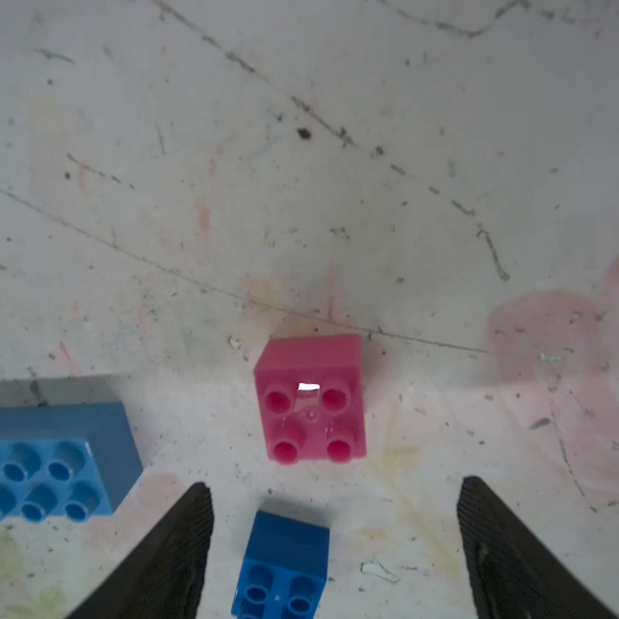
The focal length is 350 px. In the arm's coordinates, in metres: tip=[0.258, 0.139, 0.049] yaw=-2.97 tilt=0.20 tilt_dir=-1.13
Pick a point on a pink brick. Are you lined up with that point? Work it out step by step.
Pink brick: pixel (311, 422)
Going straight down, the gripper lands at: (336, 470)
Offset right in the picture ≈ -0.008 m
Offset up in the picture ≈ 0.014 m
Picture right, in the arm's axes = (cos(yaw), sin(yaw)) = (cos(-2.97), sin(-2.97)) = (-0.985, -0.171)
Picture up, in the arm's axes = (-sin(yaw), cos(yaw)) = (0.171, -0.985)
Move = offset right × picture right + offset up × picture up = -0.008 × (-0.985, -0.171) + 0.014 × (0.171, -0.985) = (0.010, -0.012) m
New position = tip + move = (0.258, 0.139) + (0.010, -0.012) = (0.268, 0.127) m
Distance to move = √(0.010² + (-0.012)²) = 0.016 m
Lined up (within 0.02 m)? 0.016 < 0.02, so yes
